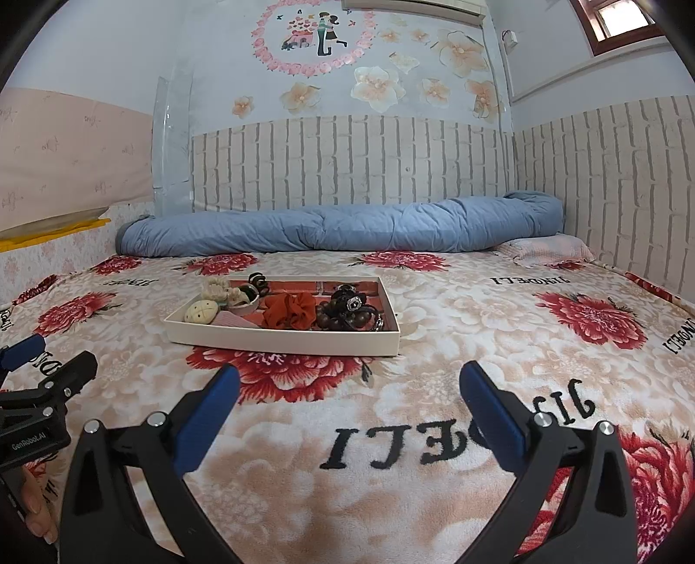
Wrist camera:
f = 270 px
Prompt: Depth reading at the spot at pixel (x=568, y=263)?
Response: Roughly 0.737m

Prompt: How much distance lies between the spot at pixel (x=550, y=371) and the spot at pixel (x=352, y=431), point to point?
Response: Roughly 0.247m

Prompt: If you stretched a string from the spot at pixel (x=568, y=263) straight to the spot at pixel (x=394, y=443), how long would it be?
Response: Roughly 0.968m

